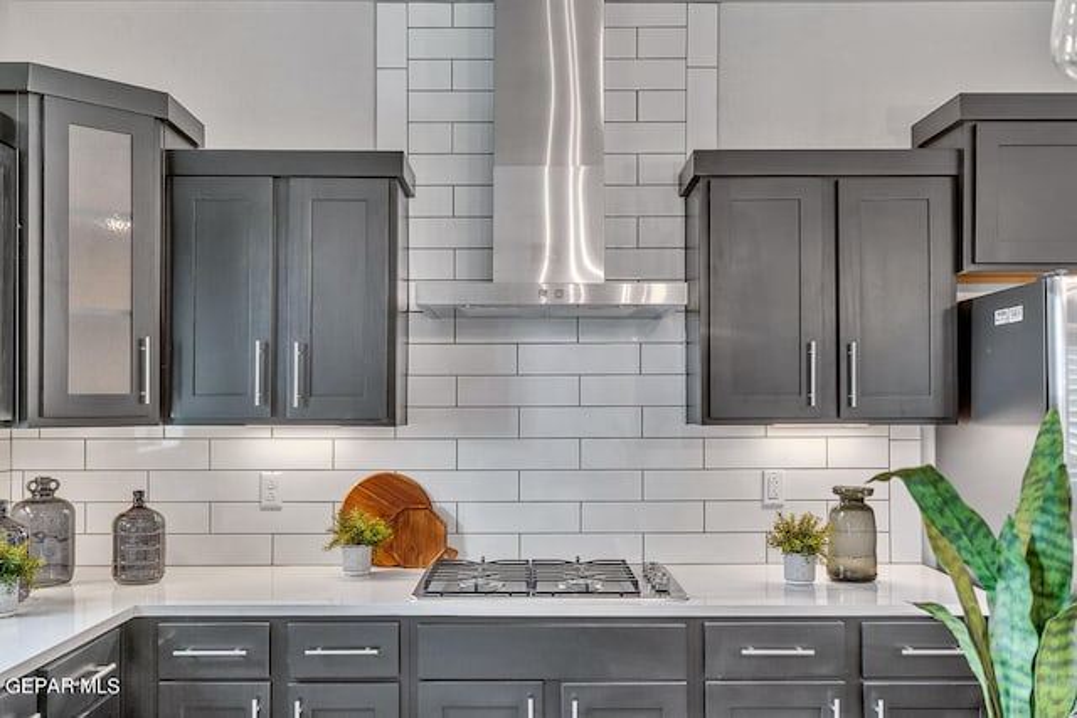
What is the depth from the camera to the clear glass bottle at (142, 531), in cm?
297.9
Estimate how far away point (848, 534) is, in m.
2.980
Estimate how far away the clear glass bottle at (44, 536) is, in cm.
294.5
